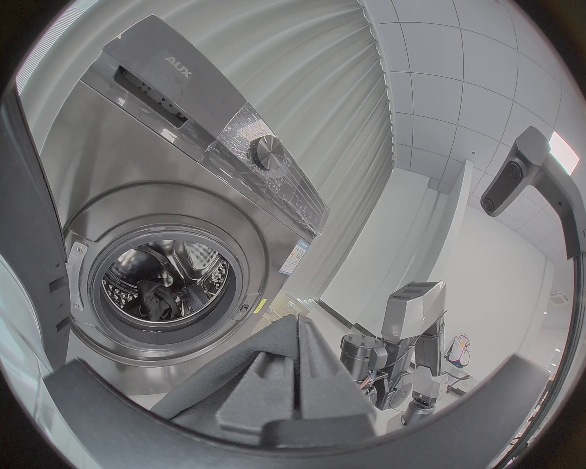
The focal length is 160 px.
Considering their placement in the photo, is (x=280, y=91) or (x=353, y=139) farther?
(x=353, y=139)

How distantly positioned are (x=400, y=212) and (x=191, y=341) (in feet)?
9.667

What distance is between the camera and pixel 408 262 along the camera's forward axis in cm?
210.7

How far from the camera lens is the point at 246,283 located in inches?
14.74

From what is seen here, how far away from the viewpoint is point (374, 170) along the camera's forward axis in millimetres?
1922

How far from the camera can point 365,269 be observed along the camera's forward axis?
7.733 ft

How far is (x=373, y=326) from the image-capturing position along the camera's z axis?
2077 millimetres

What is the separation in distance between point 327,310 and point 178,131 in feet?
9.006

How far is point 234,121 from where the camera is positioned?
19.2cm

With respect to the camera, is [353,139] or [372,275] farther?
[372,275]

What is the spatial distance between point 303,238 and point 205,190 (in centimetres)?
28.7

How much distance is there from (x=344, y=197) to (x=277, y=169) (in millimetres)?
1511

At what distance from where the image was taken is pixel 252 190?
266mm

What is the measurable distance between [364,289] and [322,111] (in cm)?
239.1

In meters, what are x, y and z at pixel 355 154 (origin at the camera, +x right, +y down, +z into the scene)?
(0.630, -0.801, 1.426)

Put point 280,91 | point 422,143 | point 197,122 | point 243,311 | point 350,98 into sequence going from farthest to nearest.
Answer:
point 422,143, point 350,98, point 280,91, point 243,311, point 197,122

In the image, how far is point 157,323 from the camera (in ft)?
0.973

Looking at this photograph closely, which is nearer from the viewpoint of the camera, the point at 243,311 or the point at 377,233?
the point at 243,311

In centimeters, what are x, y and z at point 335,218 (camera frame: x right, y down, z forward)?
(46.6, -17.3, 170.3)

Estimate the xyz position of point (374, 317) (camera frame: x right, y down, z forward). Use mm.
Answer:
(1271, 1295, 2112)

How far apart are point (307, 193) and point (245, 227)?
0.169m

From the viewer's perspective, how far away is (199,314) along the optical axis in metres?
0.380

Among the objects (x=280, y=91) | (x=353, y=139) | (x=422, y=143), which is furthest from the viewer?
(x=422, y=143)
